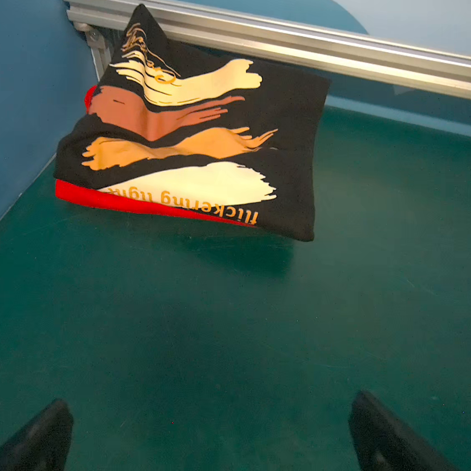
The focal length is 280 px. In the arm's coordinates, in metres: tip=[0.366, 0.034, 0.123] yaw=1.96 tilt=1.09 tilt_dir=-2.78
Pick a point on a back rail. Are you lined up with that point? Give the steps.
Back rail: at (333, 49)
Going straight down, the gripper lands at: (197, 416)
Offset right in the image ≈ 0.144 m
Offset up in the image ≈ 0.322 m
Image right, in the arm's axes = (cos(yaw), sin(yaw)) = (cos(1.96), sin(1.96)) = (-0.379, 0.925)
Image up, in the arm's axes = (-sin(yaw), cos(yaw)) = (-0.925, -0.379)
Move = offset right × image right + offset up × image up = 0.144 × (-0.379, 0.925) + 0.322 × (-0.925, -0.379) = (-0.352, 0.011) m
New position = tip + move = (0.366, 0.034) + (-0.352, 0.011) = (0.014, 0.045) m
Length of the move = √((-0.352)² + 0.011²) = 0.352 m
Lined up (within 0.02 m)? 0.352 ≥ 0.02, so no
